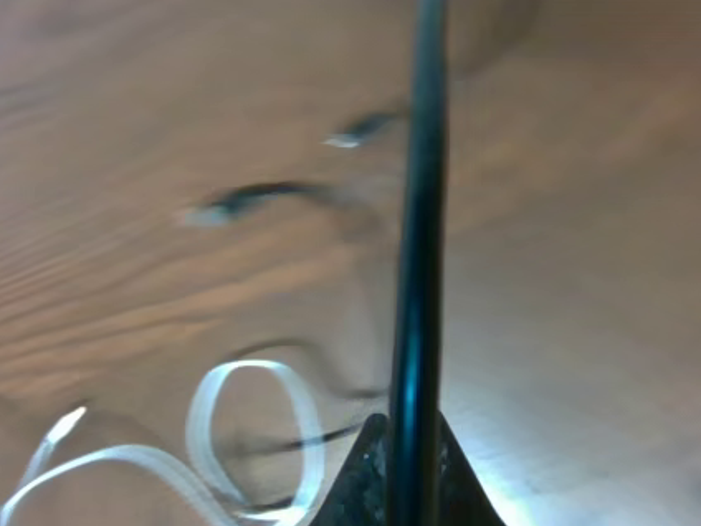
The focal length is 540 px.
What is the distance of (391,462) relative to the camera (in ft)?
0.239

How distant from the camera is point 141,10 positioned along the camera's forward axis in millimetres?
384

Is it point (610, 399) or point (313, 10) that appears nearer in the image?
point (610, 399)

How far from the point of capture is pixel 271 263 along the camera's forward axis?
35.8 cm

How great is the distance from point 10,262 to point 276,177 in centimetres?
22.3

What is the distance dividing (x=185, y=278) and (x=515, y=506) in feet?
0.849

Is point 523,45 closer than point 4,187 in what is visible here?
Yes

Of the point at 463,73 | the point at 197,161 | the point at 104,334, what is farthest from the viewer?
the point at 104,334

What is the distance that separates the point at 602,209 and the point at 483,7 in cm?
13.9

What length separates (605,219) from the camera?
29.7 cm

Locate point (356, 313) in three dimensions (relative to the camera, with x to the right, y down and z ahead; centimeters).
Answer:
(0.4, 3.2, 34.1)

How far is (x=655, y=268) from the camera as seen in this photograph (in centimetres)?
28.9

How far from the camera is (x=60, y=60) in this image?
0.405 m

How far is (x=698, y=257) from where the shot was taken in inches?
11.13

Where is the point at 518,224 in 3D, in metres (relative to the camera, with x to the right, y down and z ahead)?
(0.100, -0.023, 0.311)

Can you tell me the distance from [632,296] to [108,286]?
34.7 centimetres

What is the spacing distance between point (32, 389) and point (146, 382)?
0.325ft

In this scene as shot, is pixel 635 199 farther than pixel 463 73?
No

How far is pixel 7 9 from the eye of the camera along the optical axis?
418 mm

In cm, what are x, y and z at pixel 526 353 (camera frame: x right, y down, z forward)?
(10.5, 5.4, 31.1)

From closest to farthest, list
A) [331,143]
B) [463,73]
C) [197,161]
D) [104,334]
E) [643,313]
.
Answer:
[643,313] < [463,73] < [331,143] < [197,161] < [104,334]

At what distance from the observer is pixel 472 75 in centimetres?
31.8

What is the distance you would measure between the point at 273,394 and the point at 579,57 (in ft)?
0.922
